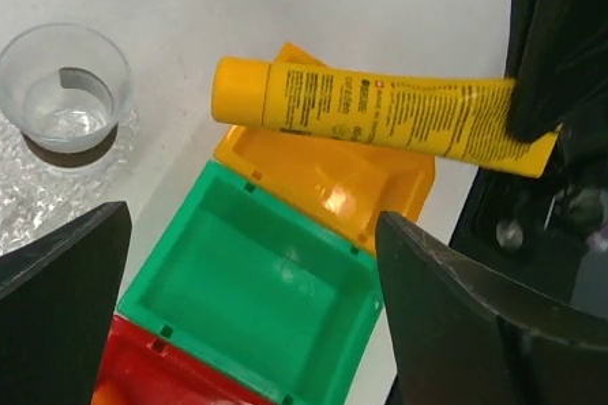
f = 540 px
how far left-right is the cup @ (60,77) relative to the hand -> Left 14.8 cm.
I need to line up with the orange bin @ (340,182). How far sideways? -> Right 6.7 cm.
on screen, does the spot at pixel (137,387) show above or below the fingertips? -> Below.
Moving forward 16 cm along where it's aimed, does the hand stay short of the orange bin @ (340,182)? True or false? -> True.
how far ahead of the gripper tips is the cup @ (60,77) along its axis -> 20.6 cm.
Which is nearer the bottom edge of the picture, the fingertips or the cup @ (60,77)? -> The fingertips.
